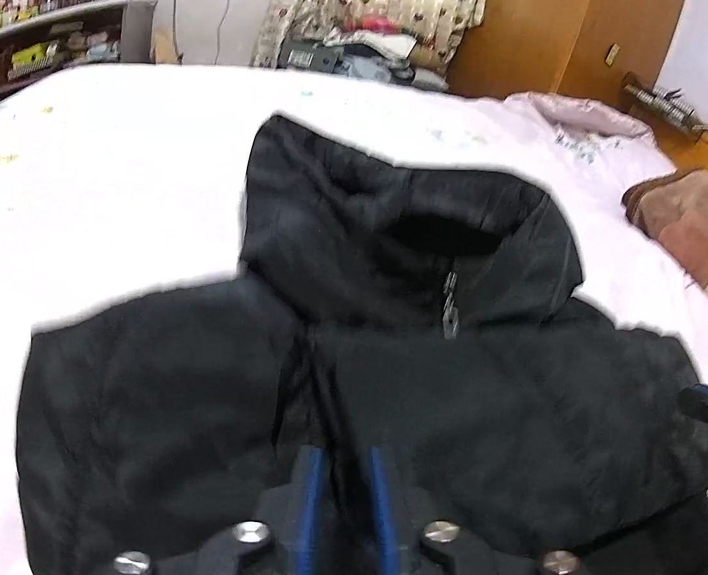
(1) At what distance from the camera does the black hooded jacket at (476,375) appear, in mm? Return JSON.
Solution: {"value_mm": 157}
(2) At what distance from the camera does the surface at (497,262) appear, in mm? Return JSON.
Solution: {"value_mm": 283}
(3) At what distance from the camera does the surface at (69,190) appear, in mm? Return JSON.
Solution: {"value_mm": 311}
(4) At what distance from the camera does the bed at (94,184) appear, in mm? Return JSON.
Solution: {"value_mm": 329}
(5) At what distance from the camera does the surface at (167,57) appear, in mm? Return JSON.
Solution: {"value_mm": 1379}
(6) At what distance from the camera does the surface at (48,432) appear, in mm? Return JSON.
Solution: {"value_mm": 117}
